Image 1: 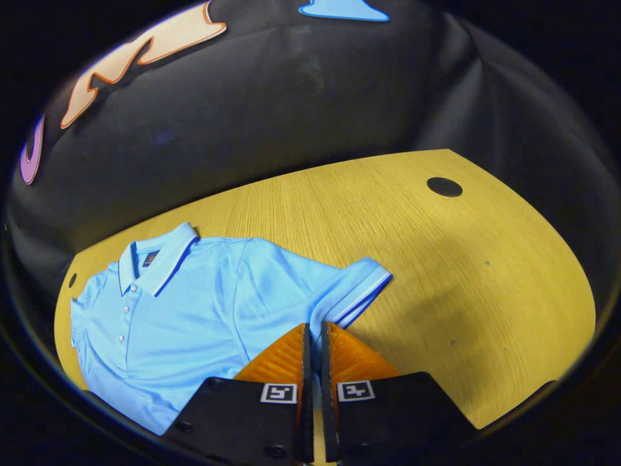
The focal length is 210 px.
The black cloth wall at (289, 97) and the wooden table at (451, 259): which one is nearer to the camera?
wooden table
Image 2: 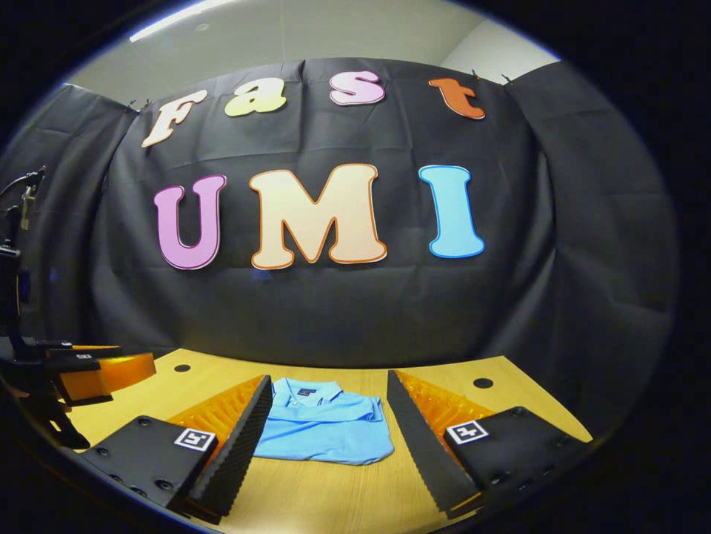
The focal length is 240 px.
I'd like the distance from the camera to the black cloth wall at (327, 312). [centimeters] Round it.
61
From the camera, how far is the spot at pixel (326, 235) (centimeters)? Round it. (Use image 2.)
60
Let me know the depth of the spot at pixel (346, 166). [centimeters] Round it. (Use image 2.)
62
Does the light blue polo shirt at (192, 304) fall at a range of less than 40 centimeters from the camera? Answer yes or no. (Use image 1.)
Yes
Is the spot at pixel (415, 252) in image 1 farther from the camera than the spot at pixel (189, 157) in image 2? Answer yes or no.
No
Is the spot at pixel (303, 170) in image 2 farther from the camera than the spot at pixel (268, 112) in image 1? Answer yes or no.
Yes
